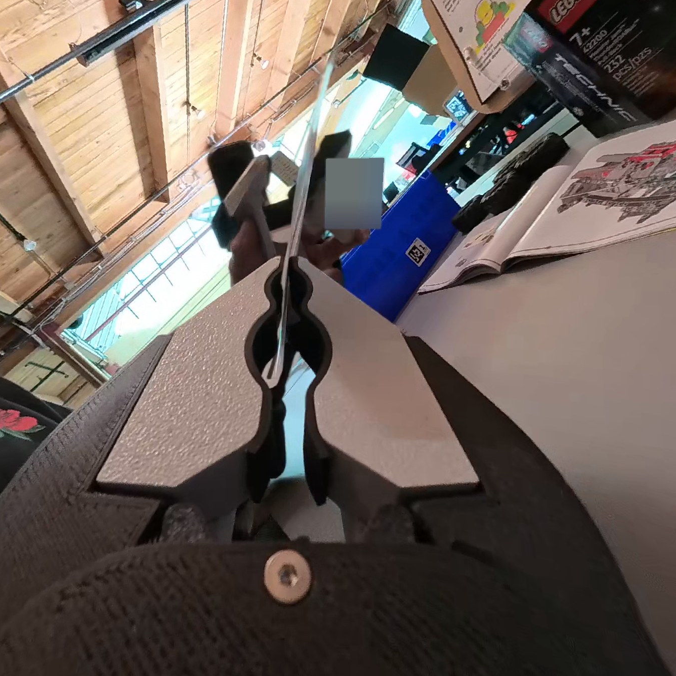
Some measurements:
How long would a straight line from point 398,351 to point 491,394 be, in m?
0.18

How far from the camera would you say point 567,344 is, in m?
0.23

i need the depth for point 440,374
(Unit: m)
0.09

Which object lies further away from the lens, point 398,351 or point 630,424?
point 630,424

